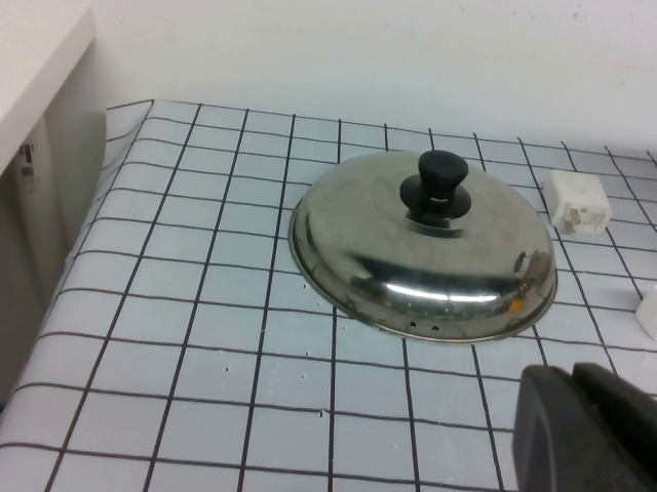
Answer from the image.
Work out how long the lid is. Round it.
around 21 cm
Report the depth value at the bench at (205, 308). Round it.
around 44 cm
Can you tell how far the lid is from the camera? Round it.
around 46 cm
